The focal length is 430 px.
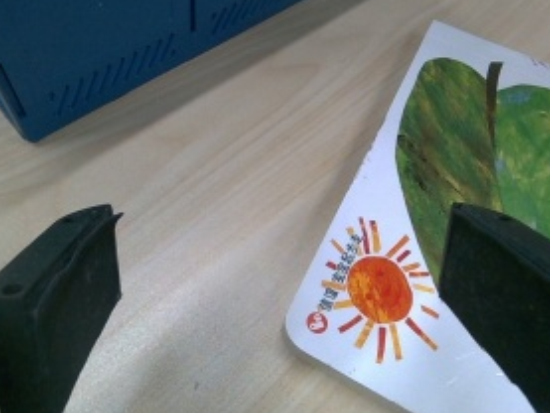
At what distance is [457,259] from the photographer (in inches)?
3.72

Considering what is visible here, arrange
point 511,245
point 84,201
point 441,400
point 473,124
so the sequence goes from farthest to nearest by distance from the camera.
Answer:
1. point 473,124
2. point 84,201
3. point 441,400
4. point 511,245

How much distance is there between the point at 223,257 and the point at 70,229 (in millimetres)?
81

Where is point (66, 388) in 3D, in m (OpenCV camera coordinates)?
(-0.035, 0.031, 0.069)

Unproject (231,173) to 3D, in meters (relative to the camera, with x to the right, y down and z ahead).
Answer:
(-0.018, -0.013, 0.176)

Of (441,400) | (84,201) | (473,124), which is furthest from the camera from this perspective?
(473,124)

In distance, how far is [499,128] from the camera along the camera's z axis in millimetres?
192

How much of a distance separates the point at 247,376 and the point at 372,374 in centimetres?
3.9

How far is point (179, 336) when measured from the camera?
0.459ft

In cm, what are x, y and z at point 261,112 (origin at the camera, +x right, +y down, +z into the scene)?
(-0.7, -4.3, 19.5)

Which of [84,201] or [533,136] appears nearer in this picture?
[84,201]

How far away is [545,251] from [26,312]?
0.276 feet

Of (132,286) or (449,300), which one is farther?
(132,286)

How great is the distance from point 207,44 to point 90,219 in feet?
0.478

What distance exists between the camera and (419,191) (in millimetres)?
170

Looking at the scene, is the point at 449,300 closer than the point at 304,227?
Yes

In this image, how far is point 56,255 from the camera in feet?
0.230

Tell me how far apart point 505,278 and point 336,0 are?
21.1 centimetres

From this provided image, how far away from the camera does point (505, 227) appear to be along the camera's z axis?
0.284 feet

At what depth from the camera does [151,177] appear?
168mm

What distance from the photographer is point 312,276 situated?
14.9cm

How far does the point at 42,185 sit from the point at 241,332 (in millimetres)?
94

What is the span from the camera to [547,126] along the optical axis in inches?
7.70
